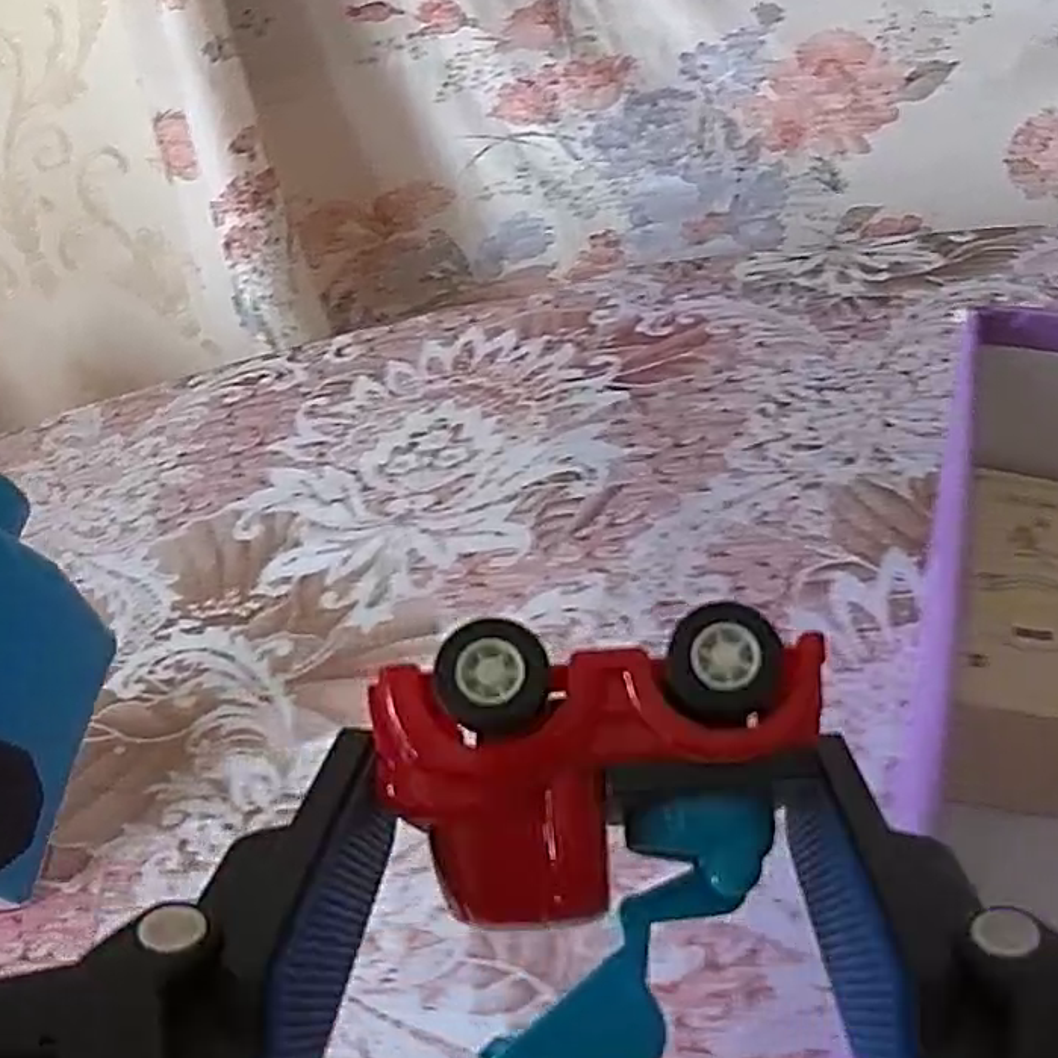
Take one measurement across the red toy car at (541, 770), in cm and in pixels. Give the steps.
Actual size ≈ 4.5 cm
Edges: (377, 782), (774, 753)
Apparent size = √((774 − 377)² + (782 − 753)²) = 398 px
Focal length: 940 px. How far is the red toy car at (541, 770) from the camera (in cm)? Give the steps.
Distance = focal length × actual size / apparent size = 940 × 4.5 / 398 = 10.6 cm
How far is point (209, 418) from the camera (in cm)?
48.8
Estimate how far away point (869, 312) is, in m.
0.48
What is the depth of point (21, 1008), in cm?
6.5
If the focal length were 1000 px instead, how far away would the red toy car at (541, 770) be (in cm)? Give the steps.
Distance = focal length × actual size / apparent size = 1000 × 4.5 / 398 = 11.3 cm
